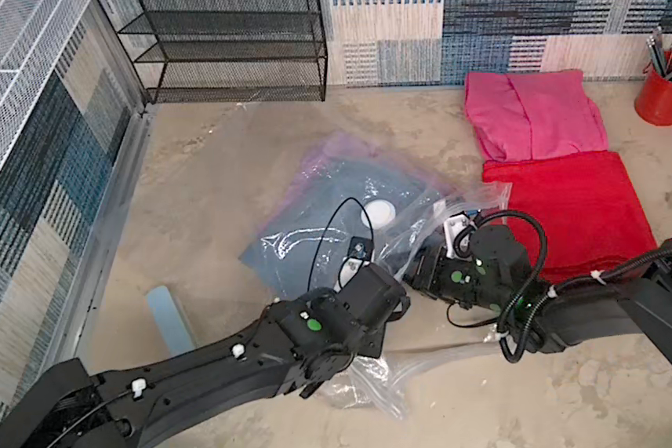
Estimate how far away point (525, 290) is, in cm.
75.0
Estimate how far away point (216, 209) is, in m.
1.056
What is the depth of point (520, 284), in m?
0.734
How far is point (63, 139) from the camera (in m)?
1.000
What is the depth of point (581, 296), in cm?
63.9
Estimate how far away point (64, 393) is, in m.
0.439
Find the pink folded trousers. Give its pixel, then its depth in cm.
(519, 114), 110.6 cm
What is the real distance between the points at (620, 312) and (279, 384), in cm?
32.3
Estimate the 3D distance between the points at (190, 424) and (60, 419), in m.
0.097
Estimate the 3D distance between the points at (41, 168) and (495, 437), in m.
0.796
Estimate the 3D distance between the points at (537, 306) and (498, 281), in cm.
5.7
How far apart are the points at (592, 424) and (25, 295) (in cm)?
84.7
